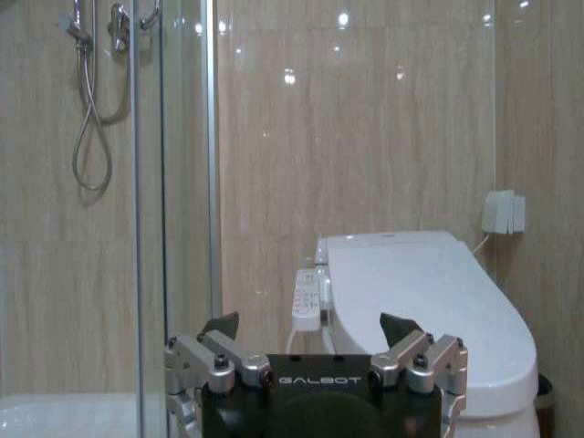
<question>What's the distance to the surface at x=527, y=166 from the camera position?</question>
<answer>Looks like 37.7 inches.</answer>
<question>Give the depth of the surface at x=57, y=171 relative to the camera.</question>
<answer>The depth is 44.8 inches.</answer>
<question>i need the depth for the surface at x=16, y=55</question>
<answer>The depth is 44.9 inches.</answer>
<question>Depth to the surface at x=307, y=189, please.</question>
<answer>Close to 44.8 inches.</answer>
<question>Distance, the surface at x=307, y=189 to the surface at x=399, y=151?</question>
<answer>Somewhere around 14.4 inches.</answer>
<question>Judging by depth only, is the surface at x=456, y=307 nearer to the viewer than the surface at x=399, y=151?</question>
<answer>Yes.</answer>
